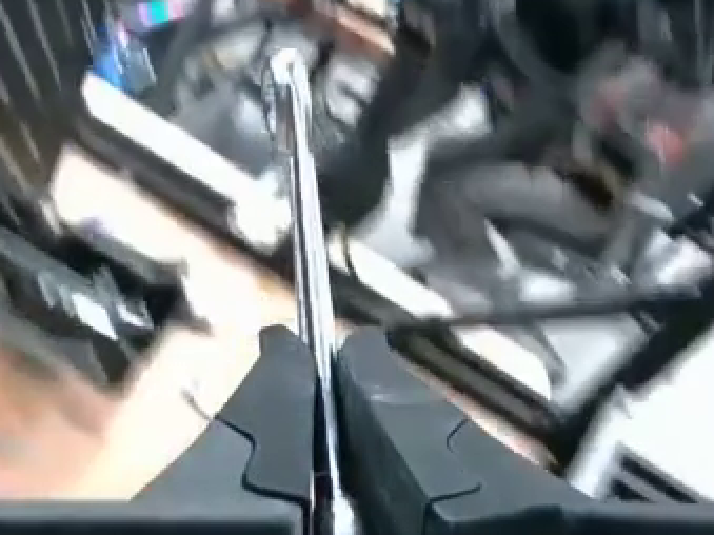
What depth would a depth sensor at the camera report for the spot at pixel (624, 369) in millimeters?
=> 742 mm
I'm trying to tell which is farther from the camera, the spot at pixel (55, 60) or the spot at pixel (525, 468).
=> The spot at pixel (55, 60)
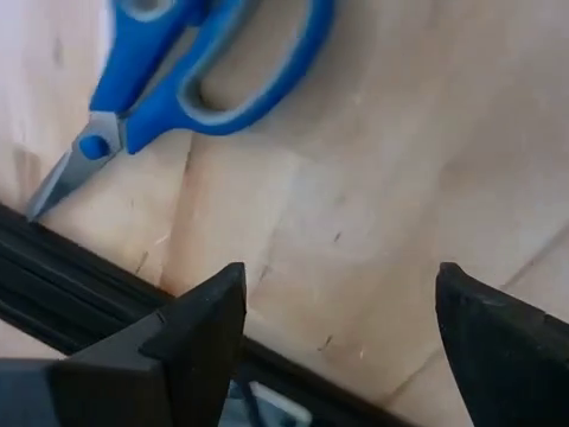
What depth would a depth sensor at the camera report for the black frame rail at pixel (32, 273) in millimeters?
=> 218 mm
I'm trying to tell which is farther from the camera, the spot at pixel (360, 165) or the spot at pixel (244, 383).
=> The spot at pixel (244, 383)
